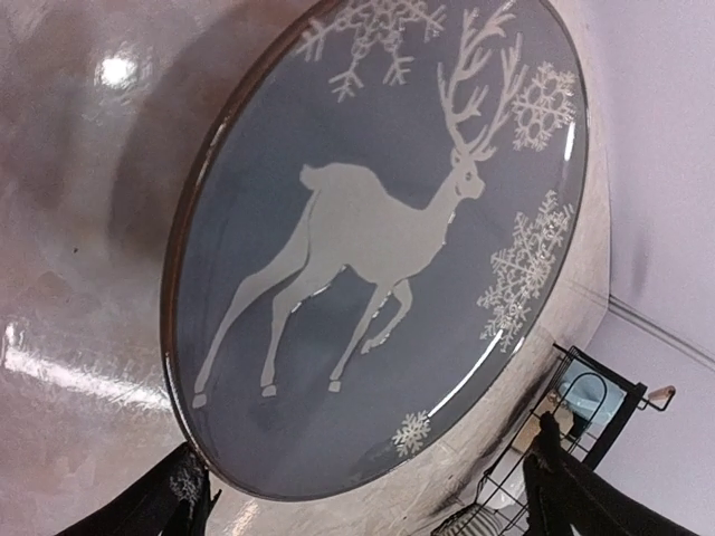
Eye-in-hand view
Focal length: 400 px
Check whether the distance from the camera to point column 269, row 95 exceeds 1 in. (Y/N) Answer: Y
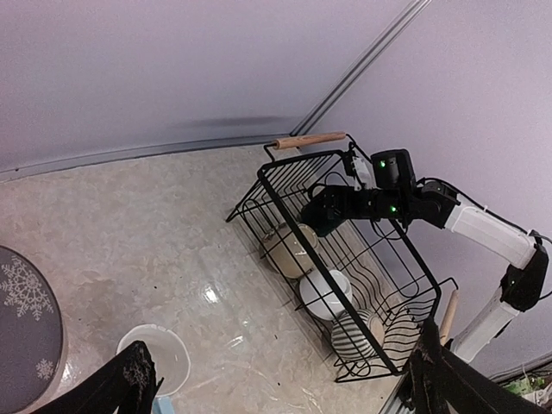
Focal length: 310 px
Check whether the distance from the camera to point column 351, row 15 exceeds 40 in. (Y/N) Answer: N
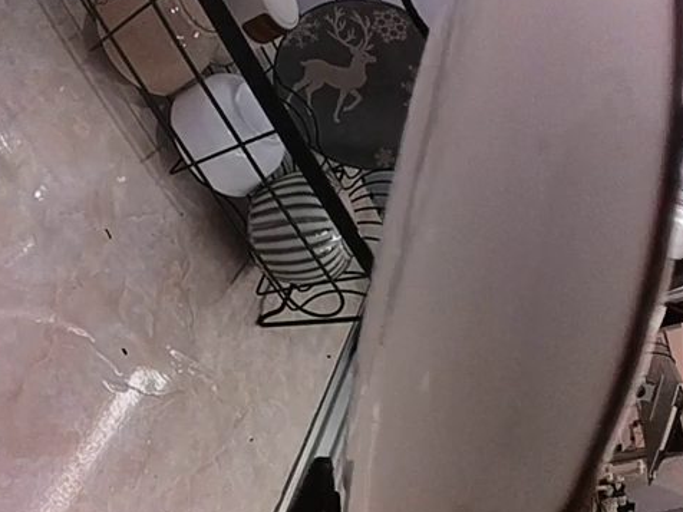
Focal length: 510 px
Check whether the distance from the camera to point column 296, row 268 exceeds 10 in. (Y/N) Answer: Y
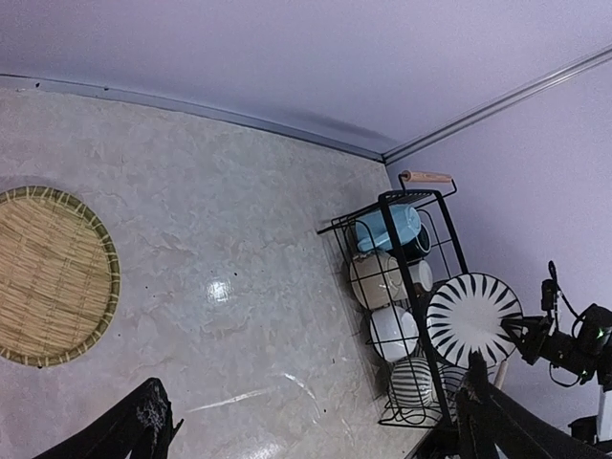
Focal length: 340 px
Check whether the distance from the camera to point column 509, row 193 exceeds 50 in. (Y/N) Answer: N
